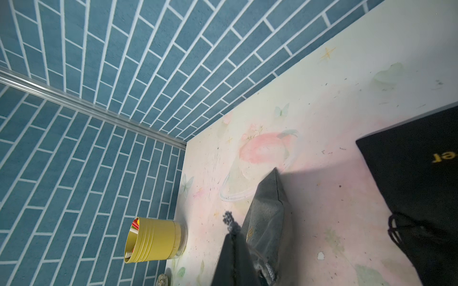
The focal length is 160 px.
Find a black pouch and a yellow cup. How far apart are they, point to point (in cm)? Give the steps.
Black pouch: at (416, 178), depth ≈ 18.1 cm
Yellow cup: at (156, 240), depth ≈ 47.3 cm
Offset in the image plane ≈ 48.3 cm
Depth offset = 47.3 − 18.1 = 29.2 cm
Straight-line distance = √(offset in the image plane² + depth offset²) = √(48.3² + 29.2²) = 56.4 cm
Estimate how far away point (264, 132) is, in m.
0.428
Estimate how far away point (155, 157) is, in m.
0.737
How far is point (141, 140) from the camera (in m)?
0.713
